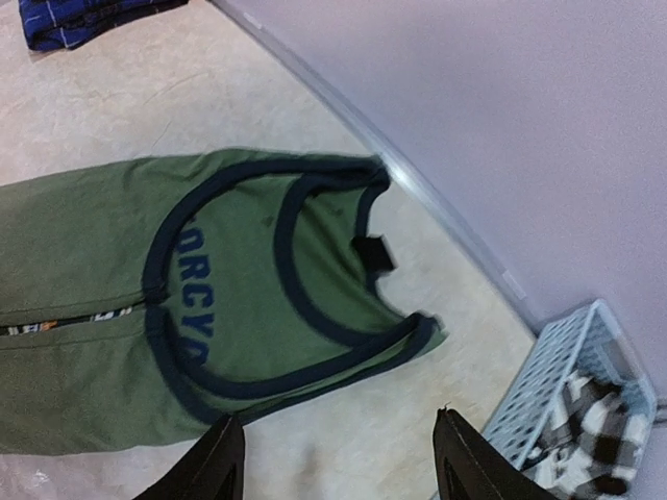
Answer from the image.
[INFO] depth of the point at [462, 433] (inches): 3.0
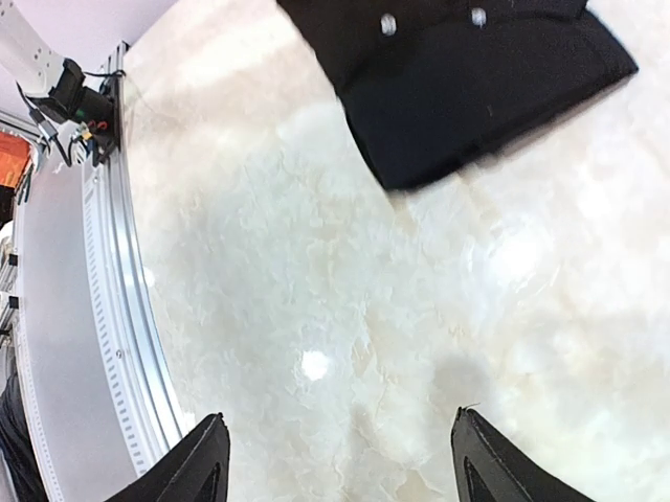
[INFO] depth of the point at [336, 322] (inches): 10.2
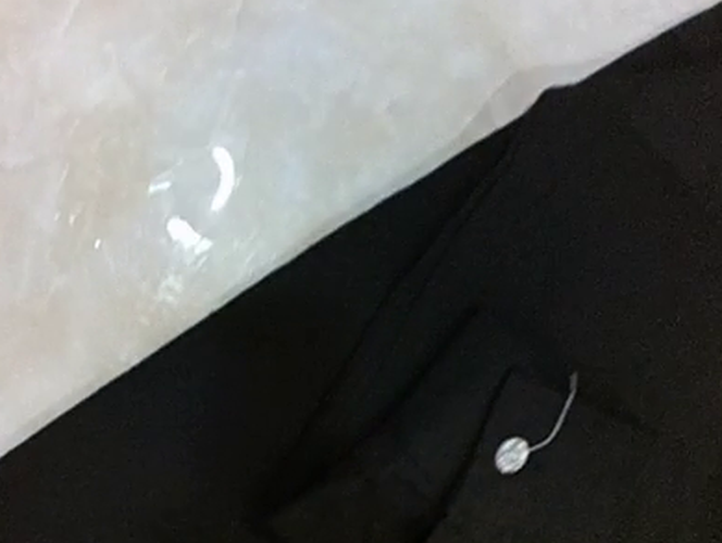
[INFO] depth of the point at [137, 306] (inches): 7.7
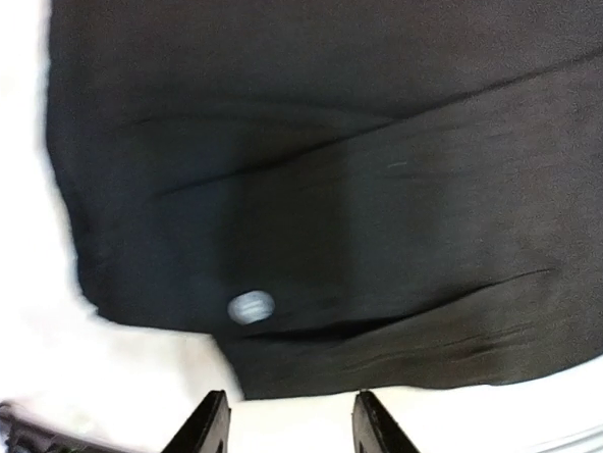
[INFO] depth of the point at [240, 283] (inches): 5.5
